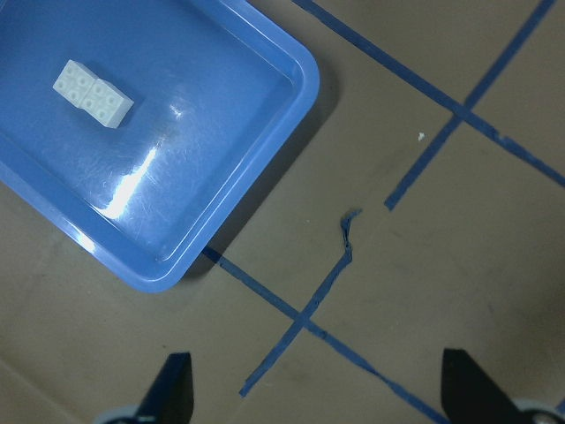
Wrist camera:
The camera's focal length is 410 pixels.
What distance is the blue tray at pixel column 221, row 84 from the robot's fingertips? Give it in centimetres. Roughly is fine. Just the number.

29

